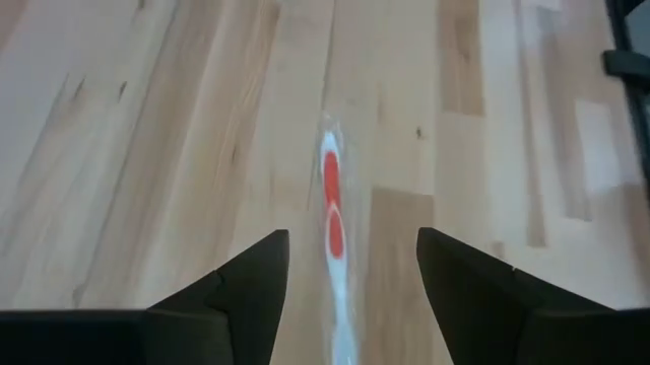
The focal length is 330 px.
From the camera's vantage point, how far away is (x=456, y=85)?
0.275 m

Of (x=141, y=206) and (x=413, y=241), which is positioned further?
(x=413, y=241)

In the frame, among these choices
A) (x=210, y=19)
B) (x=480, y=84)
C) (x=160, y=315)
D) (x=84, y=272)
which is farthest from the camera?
(x=480, y=84)

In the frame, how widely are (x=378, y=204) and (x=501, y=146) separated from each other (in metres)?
0.118

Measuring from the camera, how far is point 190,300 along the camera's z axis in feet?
0.197

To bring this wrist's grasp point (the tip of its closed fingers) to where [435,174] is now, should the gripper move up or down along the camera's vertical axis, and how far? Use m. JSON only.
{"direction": "up", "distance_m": 0.027}

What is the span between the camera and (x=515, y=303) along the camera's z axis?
0.199 ft

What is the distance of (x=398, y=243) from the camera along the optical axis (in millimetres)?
226

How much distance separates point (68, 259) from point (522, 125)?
0.339 m

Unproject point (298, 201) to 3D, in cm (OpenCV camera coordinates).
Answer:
(-2.0, 1.1, 22.3)

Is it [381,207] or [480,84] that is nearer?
[381,207]

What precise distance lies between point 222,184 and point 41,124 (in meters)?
0.123

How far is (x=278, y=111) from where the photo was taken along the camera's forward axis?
0.242 meters

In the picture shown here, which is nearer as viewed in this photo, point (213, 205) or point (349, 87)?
point (213, 205)

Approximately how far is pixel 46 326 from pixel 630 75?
0.431 m

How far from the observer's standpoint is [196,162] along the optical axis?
0.723ft

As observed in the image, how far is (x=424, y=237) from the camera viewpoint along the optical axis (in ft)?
0.336

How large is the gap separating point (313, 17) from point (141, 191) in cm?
19.0

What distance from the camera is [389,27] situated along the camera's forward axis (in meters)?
0.282

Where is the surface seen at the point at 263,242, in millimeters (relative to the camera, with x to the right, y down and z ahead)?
(-18, 16, 92)

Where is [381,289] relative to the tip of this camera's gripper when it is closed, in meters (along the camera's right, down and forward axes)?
(0.025, 0.049, 0.105)

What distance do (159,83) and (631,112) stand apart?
0.403 m

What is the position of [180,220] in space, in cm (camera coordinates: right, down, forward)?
(-9.3, 2.2, 20.8)

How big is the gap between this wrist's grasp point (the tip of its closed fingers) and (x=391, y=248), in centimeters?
12.2

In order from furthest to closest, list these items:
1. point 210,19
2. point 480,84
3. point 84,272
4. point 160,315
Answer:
point 480,84 > point 210,19 > point 84,272 > point 160,315

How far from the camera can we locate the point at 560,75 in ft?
0.976

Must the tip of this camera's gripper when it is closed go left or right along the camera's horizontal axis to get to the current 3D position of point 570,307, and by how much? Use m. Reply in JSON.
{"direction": "right", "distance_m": 0.033}
